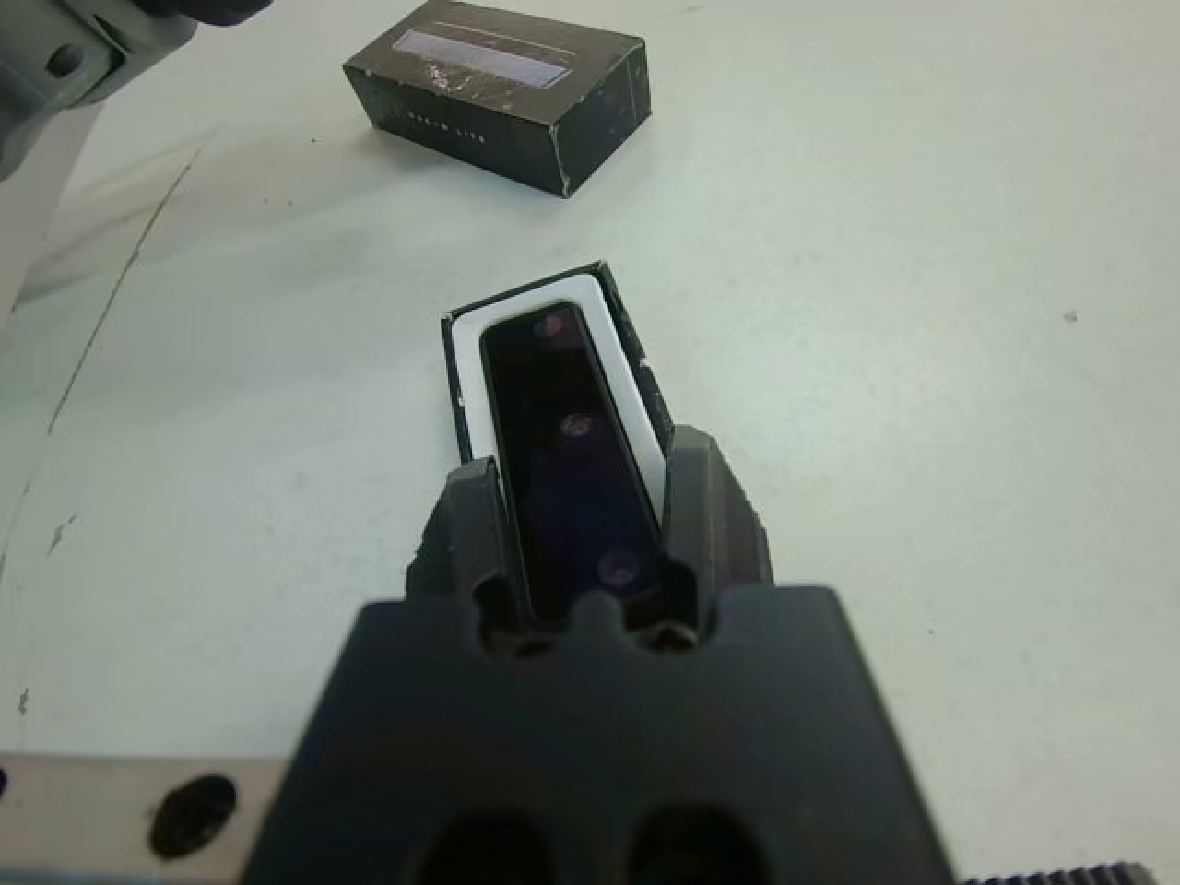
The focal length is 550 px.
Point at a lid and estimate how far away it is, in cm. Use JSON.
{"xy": [498, 93], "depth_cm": 17.9}
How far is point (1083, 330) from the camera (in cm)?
13.6
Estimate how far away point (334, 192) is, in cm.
20.9
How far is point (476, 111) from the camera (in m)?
0.180
